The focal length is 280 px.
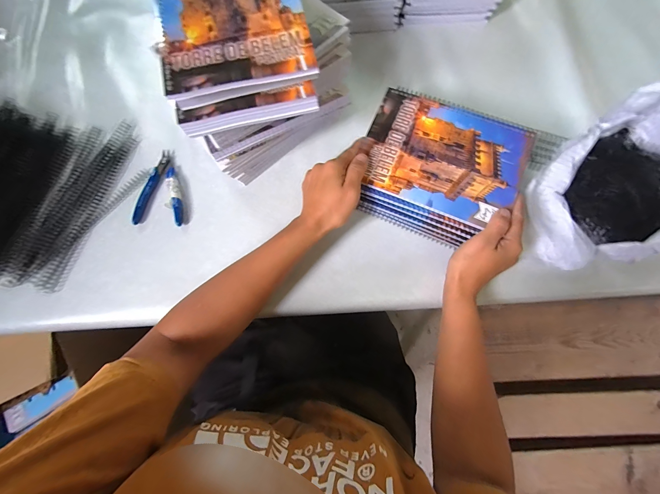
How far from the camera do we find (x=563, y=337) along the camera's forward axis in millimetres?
933

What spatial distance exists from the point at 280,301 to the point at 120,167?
1.074 ft

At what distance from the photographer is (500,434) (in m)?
0.290

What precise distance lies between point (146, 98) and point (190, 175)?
17.5cm

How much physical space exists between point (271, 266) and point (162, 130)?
1.031 ft

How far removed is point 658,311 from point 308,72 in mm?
1386

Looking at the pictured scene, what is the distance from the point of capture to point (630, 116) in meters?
0.333

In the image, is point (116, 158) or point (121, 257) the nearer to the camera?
point (121, 257)

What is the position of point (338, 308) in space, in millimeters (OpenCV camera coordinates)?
(11, 82, 372)

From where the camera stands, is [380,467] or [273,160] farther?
[273,160]

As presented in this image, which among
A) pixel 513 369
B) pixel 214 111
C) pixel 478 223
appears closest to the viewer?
pixel 214 111

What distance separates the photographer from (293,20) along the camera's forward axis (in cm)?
27.8

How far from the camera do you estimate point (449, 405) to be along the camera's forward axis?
30.0cm

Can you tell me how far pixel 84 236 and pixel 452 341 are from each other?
1.684 feet

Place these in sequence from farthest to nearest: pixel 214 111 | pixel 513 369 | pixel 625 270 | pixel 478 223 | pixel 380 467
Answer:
pixel 513 369, pixel 625 270, pixel 478 223, pixel 214 111, pixel 380 467

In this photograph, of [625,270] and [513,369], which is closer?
[625,270]

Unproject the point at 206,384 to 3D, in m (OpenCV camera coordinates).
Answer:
(-0.202, 0.224, 0.455)

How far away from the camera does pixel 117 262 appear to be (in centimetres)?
38.5

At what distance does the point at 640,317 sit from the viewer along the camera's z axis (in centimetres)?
94.6

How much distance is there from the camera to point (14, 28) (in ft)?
1.597

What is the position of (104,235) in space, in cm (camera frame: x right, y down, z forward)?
(-32.2, -1.7, 39.8)

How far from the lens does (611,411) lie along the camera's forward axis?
86.0cm

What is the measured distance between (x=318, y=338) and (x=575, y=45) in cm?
63.7
